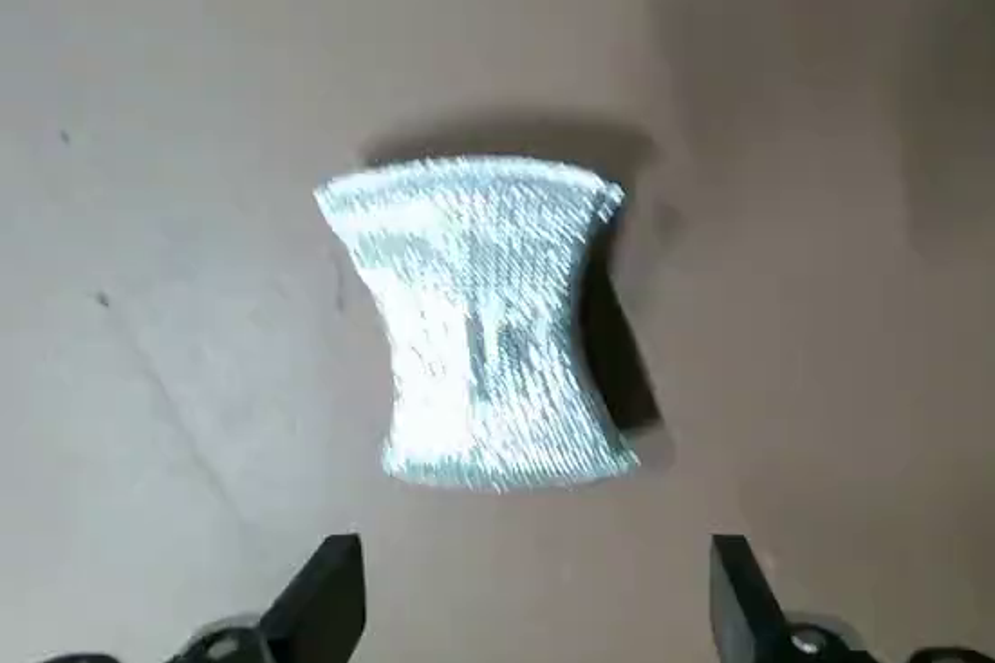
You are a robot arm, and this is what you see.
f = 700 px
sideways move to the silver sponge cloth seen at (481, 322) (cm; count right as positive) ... -2.5
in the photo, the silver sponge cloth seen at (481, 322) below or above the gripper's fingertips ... above
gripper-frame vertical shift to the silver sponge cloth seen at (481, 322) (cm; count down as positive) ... -4.0
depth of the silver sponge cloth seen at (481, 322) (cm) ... 23.7
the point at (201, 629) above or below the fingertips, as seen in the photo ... below
